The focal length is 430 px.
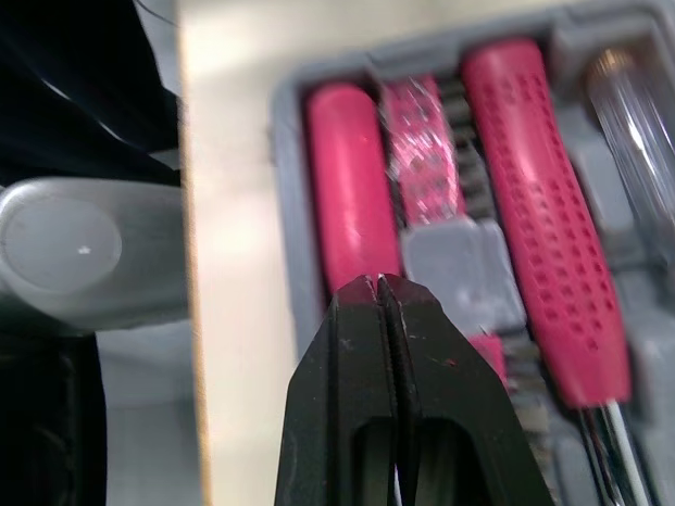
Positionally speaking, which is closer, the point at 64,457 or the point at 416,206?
the point at 416,206

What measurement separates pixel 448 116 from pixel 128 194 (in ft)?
0.680

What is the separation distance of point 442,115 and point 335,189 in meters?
0.038

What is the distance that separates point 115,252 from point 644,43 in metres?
0.249

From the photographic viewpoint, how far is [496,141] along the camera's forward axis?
11.8cm

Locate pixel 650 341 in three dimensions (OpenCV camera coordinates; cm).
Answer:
(7.6, 2.2, 10.2)

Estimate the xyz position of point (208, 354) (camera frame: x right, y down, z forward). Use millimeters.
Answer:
(-41, 32, 133)

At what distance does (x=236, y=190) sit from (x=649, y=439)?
133 millimetres

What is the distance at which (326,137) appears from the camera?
122mm

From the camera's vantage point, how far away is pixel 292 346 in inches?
5.01

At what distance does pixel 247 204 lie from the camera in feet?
0.468

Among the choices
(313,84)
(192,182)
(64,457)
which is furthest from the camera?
(64,457)

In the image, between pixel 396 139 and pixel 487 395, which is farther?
pixel 396 139

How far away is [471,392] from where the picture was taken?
5.9cm

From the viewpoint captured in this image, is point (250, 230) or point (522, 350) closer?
point (522, 350)

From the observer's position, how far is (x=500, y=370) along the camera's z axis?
10.2cm

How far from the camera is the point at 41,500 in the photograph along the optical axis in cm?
19.9

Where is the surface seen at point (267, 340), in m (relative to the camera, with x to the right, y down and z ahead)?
(-0.021, 0.027, 0.130)

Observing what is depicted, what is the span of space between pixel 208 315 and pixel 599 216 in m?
0.119

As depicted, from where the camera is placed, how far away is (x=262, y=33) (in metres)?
0.159

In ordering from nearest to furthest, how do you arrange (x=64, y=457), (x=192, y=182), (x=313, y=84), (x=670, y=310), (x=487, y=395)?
(x=487, y=395) → (x=670, y=310) → (x=313, y=84) → (x=192, y=182) → (x=64, y=457)

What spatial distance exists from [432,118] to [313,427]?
0.094m

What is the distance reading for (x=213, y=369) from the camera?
0.431ft
